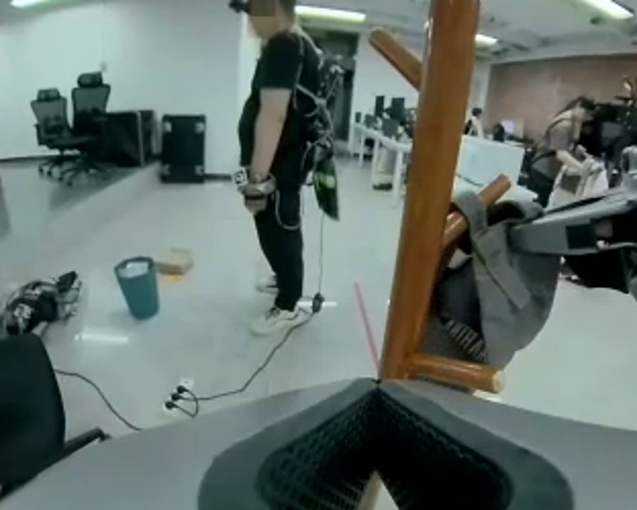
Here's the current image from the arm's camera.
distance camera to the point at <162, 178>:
389.4 centimeters
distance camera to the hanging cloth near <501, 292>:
22.1 centimeters
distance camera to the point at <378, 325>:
170.9 centimeters
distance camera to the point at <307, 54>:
106.3 centimeters
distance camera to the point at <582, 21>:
236.9 centimeters
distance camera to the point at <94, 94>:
280.9 centimeters
